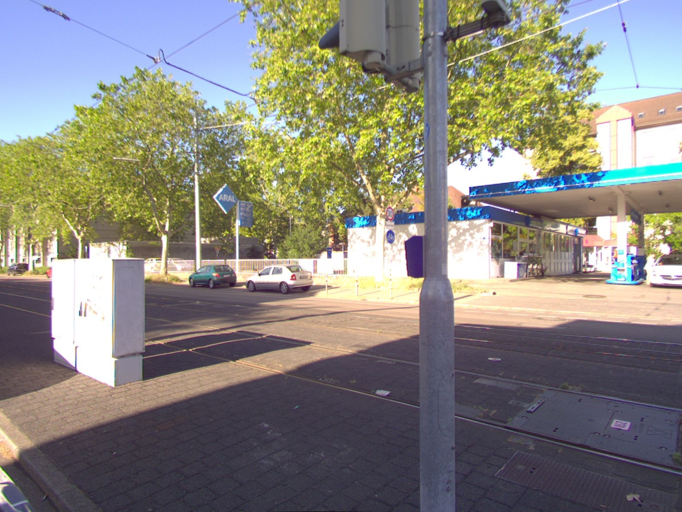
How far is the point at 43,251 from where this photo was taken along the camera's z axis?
62.6 meters

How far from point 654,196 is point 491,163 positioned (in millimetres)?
10000

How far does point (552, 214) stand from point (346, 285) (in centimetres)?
1844

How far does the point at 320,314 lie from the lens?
1106cm

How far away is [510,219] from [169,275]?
24112 mm

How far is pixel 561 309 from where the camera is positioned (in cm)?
1370

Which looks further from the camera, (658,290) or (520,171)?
(520,171)

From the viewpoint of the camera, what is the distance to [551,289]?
18.8m

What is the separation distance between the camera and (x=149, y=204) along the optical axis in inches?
1424

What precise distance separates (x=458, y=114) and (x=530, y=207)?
28114mm

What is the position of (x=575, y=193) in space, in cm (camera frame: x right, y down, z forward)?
(1187, -311, 2213)

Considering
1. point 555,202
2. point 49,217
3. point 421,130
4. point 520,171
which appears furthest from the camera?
point 520,171

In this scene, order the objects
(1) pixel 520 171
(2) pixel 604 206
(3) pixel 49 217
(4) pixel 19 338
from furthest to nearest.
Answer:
(1) pixel 520 171 > (3) pixel 49 217 > (2) pixel 604 206 > (4) pixel 19 338

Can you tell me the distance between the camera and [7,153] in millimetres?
45993

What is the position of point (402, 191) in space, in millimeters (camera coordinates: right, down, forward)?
(2939, -3021, 20607)

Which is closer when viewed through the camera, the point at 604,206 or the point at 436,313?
the point at 436,313

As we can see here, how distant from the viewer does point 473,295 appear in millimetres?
17761

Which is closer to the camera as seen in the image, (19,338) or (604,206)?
(19,338)

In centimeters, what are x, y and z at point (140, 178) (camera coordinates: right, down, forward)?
(-1719, -647, 3574)

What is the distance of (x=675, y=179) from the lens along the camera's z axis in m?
18.3

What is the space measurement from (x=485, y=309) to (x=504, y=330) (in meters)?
6.30

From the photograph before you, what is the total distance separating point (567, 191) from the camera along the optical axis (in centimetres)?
2166

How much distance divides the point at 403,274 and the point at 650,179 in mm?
12773
